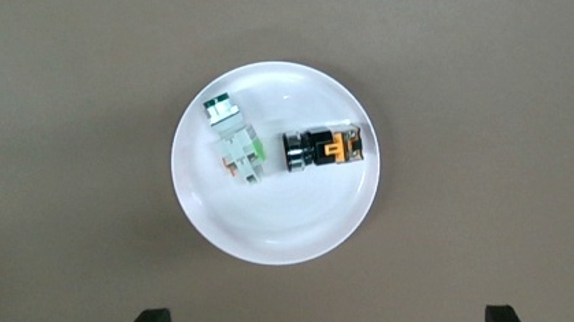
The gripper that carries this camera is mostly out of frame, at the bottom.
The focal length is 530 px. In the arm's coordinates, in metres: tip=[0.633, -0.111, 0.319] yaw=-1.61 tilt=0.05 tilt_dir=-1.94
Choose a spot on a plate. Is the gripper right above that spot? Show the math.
Plate: pixel (288, 218)
Spot straight below the gripper: (332, 149)
Error right in the image ≈ -0.042 m
Error up in the image ≈ -0.071 m
Image right, in the arm's axes = (cos(yaw), sin(yaw)) = (cos(-1.61), sin(-1.61)) = (-0.039, -0.999)
Image up, in the arm's axes = (-sin(yaw), cos(yaw)) = (0.999, -0.039)
Move = error right * image right + error up * image up = -0.042 * (-0.039, -0.999) + (-0.071) * (0.999, -0.039) = (-0.069, 0.045) m
New position = tip + move = (0.633, -0.111) + (-0.069, 0.045) = (0.564, -0.066) m
Length of the move = sqrt((-0.069)^2 + 0.045^2) = 0.082 m
Lined up (within 0.02 m)? 0.082 >= 0.02, so no
